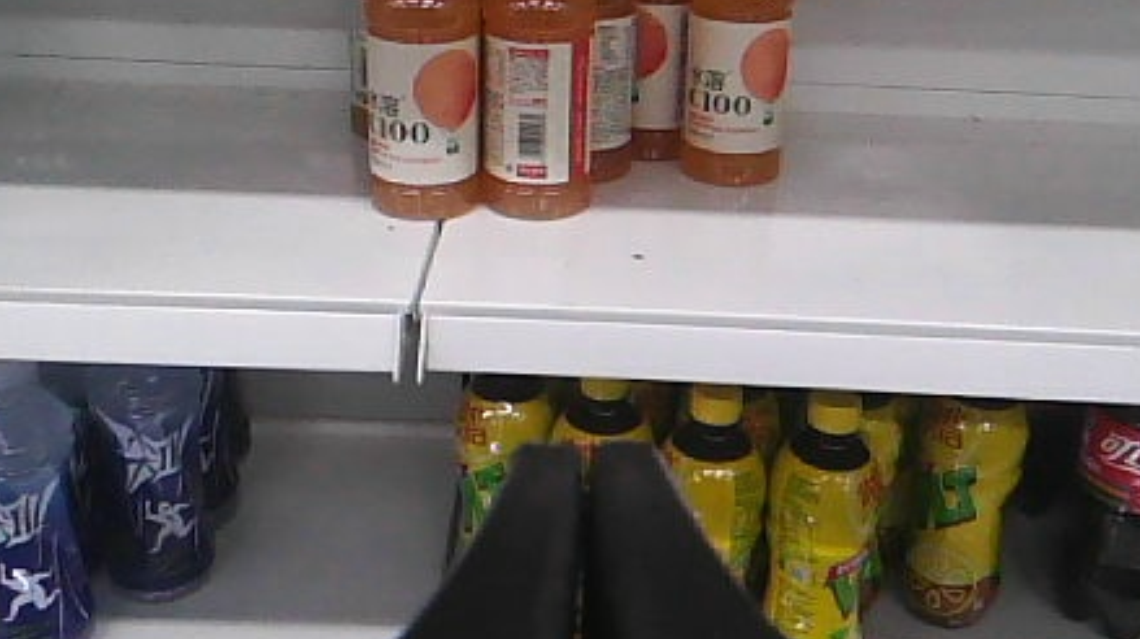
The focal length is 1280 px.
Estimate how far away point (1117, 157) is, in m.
0.877
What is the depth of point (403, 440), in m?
1.061
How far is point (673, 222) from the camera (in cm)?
75.0
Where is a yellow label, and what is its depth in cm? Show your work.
Pixel: (824, 515)
Edge pixels: (772, 551), (865, 560)
Size in the image = sqrt((865 - 772)^2 + (560 - 551)^2) = 93 px
Physical size ≈ 5.4 cm
Depth = focal length * physical size / size in the image = 1280 * 5.4 / 93 = 74.3 cm
